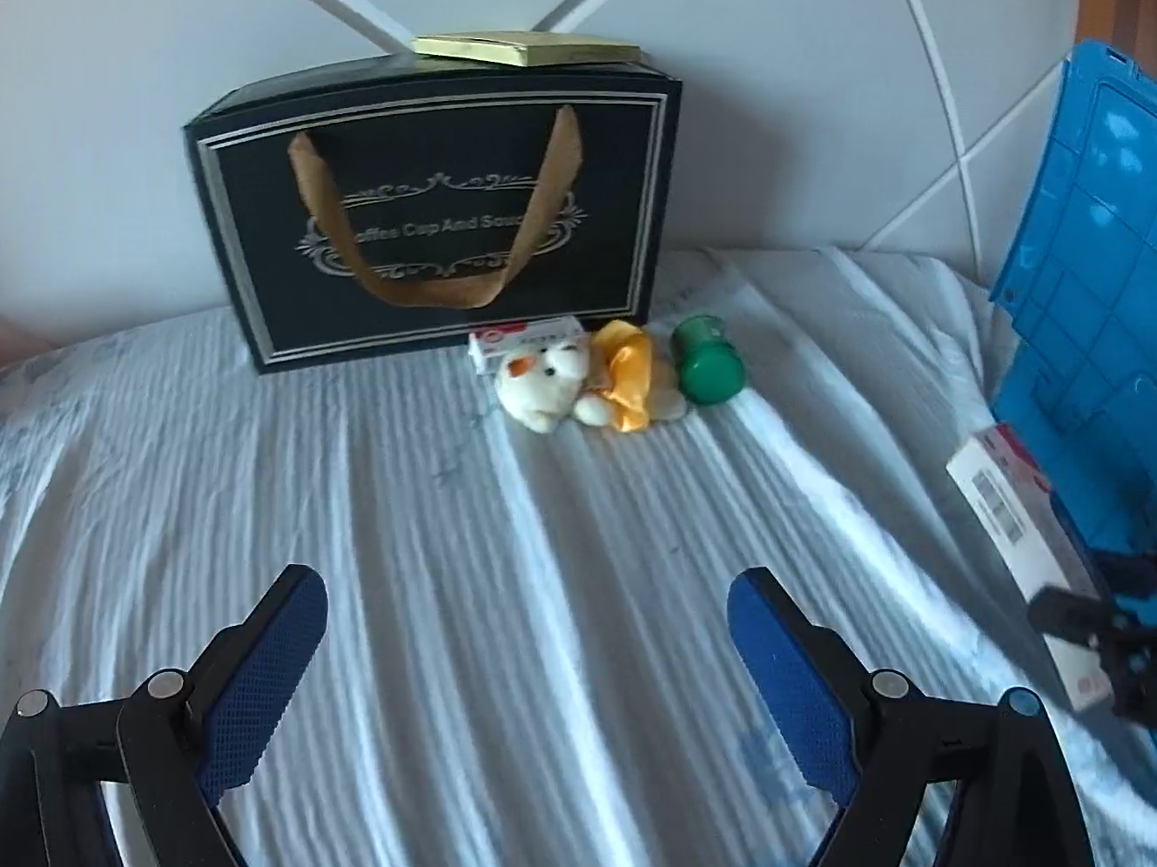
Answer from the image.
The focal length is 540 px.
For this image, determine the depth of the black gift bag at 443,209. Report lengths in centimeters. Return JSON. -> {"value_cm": 28.6}
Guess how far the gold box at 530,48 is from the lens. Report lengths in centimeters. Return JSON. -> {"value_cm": 22.6}
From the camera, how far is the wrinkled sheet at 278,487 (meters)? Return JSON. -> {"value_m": 0.276}
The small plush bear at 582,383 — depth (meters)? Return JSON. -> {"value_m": 0.296}
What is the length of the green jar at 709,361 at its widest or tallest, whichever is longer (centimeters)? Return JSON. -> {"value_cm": 5.8}
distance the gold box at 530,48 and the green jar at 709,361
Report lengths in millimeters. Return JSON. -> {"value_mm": 204}
